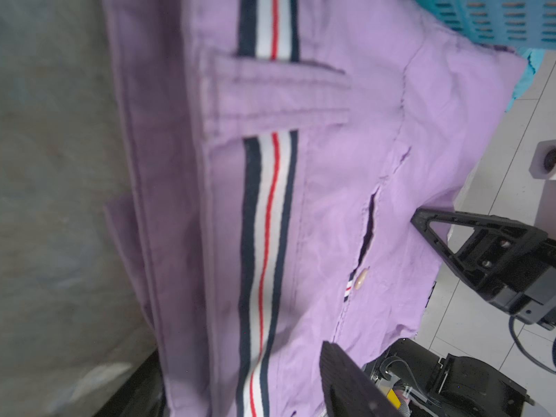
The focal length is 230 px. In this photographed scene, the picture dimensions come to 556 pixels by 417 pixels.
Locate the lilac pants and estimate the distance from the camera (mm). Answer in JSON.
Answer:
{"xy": [321, 180], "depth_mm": 87}

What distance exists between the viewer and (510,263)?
232 millimetres

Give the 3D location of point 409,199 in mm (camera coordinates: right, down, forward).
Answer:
(108, -7, 208)

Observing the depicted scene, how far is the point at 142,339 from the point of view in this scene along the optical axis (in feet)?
0.25

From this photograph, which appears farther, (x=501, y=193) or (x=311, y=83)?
(x=501, y=193)

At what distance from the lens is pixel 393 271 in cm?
25.7

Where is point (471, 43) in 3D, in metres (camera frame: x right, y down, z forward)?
(0.118, -0.096, 0.159)

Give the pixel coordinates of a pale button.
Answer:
(359, 279)

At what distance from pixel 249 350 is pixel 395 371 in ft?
1.33

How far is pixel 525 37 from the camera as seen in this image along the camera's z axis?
0.497ft

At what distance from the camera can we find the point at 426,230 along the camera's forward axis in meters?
0.26

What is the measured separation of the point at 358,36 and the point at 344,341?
8.36 inches

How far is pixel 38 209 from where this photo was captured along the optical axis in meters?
0.05

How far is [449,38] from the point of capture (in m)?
0.15

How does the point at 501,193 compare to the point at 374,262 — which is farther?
the point at 501,193

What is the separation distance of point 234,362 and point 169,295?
1.76 inches

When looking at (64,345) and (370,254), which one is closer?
(64,345)

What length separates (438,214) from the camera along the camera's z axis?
0.25 meters

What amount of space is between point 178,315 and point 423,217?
25.0 cm

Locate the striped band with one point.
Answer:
(267,216)
